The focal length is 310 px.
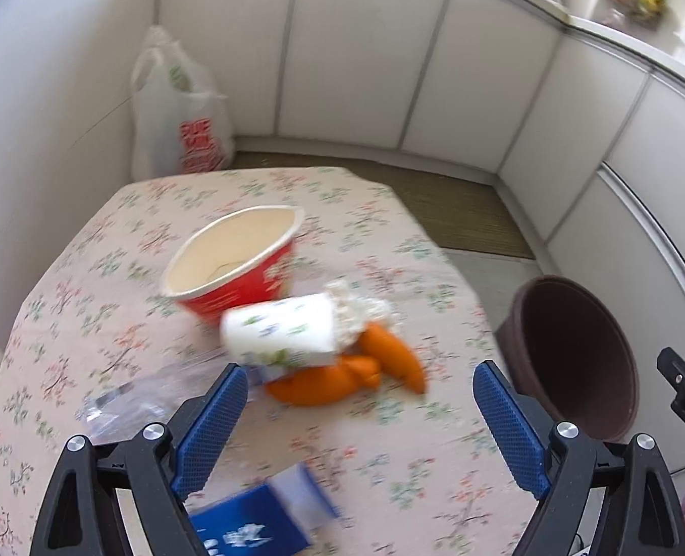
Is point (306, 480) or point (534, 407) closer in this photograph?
point (534, 407)

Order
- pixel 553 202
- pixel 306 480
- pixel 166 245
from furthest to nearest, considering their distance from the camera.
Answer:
pixel 553 202, pixel 166 245, pixel 306 480

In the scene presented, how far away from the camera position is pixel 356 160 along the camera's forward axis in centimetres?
103.4

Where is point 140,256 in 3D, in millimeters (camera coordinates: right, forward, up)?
(-255, 333, 28)

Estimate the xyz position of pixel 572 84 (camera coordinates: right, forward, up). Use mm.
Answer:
(674, 600, 590)

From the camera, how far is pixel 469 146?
962 millimetres

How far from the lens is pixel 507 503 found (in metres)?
0.211

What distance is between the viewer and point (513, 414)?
0.074 meters

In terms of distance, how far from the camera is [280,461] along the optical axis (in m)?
0.225

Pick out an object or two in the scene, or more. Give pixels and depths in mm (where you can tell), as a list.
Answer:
- white paper cup (286,336): 213 mm
- table (397,460): 238 mm
- clear plastic wrapper (124,399)
- blue carton (261,525): 156 mm
- red paper bowl (238,266)

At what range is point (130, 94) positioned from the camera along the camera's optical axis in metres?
0.566

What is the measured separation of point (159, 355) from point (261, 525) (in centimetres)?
18.6

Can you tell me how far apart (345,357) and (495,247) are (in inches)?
31.08

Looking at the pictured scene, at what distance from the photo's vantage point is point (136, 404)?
7.41 inches

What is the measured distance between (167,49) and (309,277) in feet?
2.403

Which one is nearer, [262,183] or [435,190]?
[262,183]

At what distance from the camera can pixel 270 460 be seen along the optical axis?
0.223 meters

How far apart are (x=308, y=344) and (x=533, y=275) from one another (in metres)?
0.878
